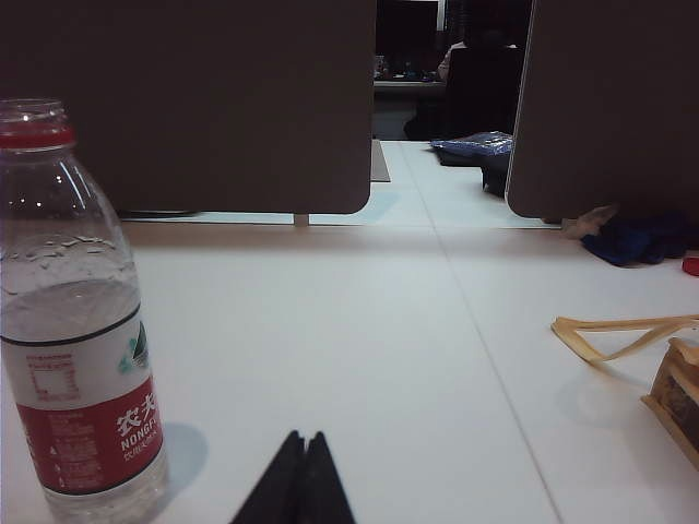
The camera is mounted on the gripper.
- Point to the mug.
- Not in frame
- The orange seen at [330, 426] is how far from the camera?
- No orange in this image
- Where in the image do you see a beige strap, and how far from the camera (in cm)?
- [617, 333], 48.3 cm
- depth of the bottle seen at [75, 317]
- 22.5 cm
